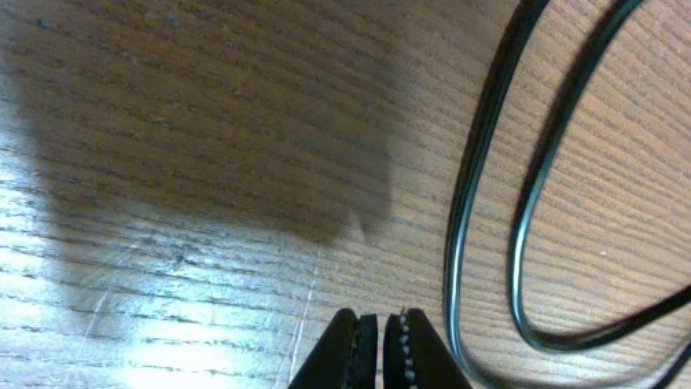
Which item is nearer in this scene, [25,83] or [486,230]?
[25,83]

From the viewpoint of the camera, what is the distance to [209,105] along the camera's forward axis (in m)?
0.09

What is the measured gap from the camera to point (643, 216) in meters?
0.15

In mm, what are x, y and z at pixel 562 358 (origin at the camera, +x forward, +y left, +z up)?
(166, -83, -62)

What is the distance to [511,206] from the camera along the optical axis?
0.13 m

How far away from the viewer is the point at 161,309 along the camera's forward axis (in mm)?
106

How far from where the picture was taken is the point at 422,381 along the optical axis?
0.211ft

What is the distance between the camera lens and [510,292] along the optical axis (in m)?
0.14

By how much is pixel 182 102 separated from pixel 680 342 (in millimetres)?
229

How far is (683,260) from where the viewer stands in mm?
170

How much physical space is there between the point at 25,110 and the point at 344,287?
0.08m

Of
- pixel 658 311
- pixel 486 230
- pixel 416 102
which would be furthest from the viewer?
pixel 658 311

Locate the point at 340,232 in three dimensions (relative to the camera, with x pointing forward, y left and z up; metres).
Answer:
(0.113, 0.001, -0.010)

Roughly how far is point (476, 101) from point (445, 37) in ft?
0.06

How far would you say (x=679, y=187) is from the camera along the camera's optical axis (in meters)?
0.15

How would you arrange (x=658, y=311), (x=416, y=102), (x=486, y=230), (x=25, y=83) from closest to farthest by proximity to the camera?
(x=25, y=83), (x=416, y=102), (x=486, y=230), (x=658, y=311)

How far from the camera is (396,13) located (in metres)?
0.10

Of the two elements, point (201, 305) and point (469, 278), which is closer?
point (201, 305)

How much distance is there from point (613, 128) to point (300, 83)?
3.88 inches

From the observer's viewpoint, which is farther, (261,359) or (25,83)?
(261,359)

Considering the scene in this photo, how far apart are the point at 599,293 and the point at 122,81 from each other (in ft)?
0.54

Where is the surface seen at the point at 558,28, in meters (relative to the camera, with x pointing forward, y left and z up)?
(0.111, -0.056, 0.044)
